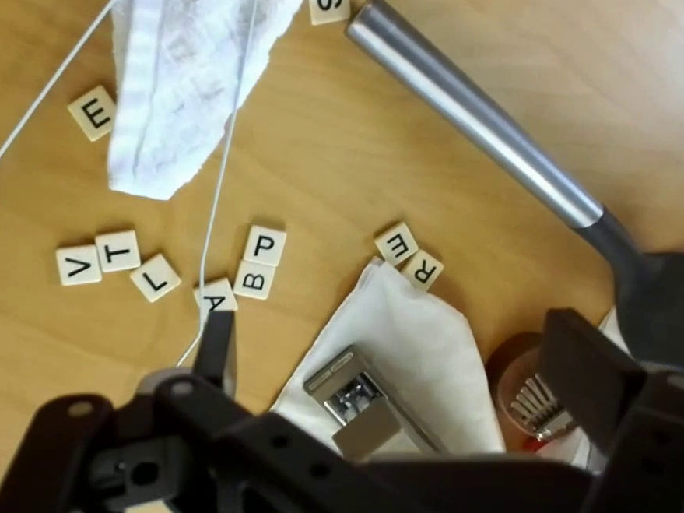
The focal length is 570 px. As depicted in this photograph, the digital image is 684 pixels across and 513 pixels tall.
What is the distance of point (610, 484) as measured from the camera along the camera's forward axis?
84 mm

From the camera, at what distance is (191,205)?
0.275 m

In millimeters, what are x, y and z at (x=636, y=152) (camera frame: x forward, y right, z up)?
(332, 161, 57)

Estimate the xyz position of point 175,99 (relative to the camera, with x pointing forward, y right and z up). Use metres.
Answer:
(0.241, -0.072, 0.068)

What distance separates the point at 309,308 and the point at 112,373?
0.109 metres

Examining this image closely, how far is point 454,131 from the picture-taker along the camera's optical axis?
0.984 ft

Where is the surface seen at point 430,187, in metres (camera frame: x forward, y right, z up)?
(0.306, 0.046, 0.036)

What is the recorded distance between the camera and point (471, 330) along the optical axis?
1.116 ft

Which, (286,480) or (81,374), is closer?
(286,480)

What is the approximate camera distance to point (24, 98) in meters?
0.240

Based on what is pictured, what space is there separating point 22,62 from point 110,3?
4.9cm

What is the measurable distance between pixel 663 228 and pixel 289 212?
222 mm

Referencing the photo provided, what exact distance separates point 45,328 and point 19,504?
0.715 feet

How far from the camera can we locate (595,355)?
14.0cm

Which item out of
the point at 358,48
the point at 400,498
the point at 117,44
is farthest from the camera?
the point at 358,48

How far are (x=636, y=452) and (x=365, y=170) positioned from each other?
21.5cm

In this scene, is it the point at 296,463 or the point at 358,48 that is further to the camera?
the point at 358,48

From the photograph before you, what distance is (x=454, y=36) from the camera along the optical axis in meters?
0.285

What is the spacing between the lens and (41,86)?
0.241 m

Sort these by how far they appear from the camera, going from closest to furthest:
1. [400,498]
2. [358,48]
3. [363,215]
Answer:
[400,498] < [358,48] < [363,215]

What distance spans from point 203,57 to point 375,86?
0.086 m

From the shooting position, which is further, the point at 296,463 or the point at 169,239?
the point at 169,239

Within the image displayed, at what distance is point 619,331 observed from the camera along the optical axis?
0.365 m
